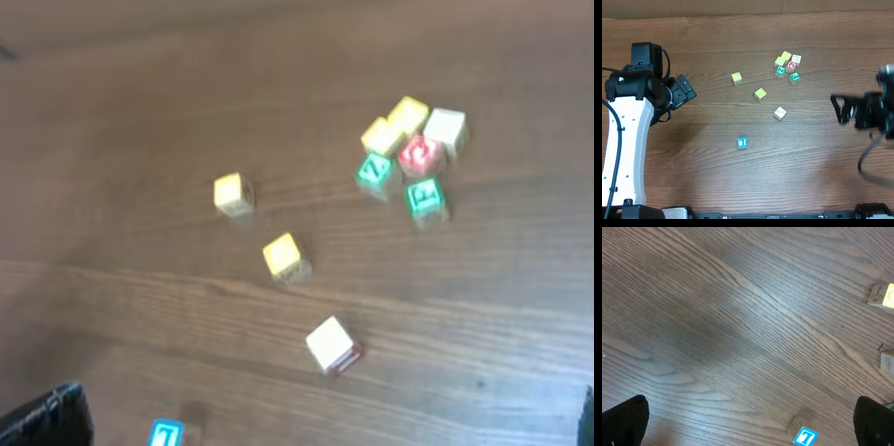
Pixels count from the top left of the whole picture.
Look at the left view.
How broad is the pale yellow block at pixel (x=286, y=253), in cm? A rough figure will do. Just about 3 cm.
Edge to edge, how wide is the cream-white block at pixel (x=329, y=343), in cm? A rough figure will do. That'd be about 3 cm.
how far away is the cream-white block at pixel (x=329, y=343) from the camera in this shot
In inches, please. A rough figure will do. About 16 in.
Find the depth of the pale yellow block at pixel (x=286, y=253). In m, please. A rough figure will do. Somewhere near 0.46 m.
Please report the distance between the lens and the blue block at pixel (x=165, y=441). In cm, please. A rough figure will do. Its depth is about 42 cm.
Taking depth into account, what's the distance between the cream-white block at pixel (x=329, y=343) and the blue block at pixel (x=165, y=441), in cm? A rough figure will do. approx 16 cm
